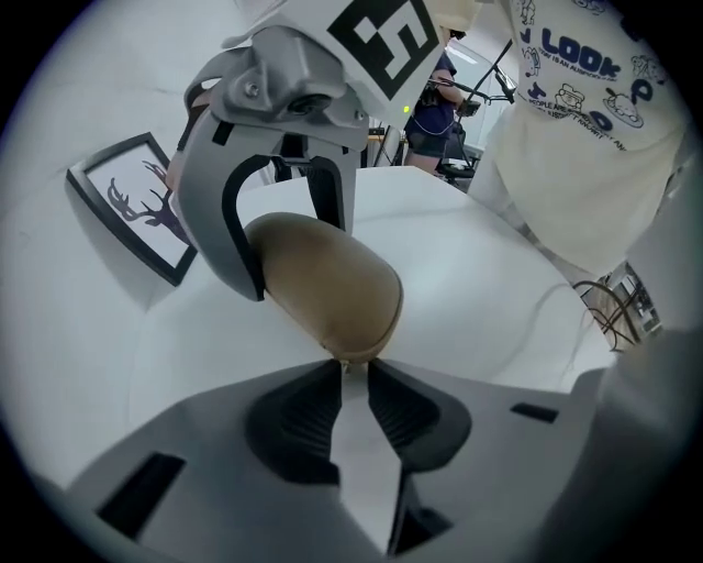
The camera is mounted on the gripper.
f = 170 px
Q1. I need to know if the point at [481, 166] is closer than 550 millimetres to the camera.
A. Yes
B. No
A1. A. Yes

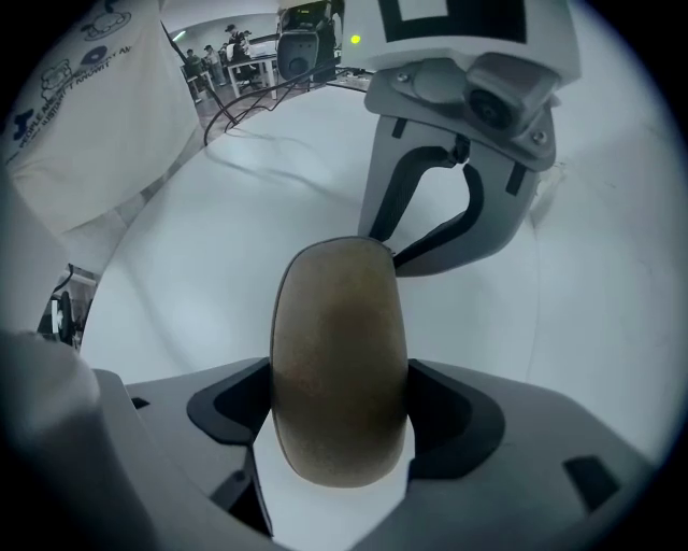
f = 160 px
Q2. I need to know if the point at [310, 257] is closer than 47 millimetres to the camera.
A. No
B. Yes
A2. A. No

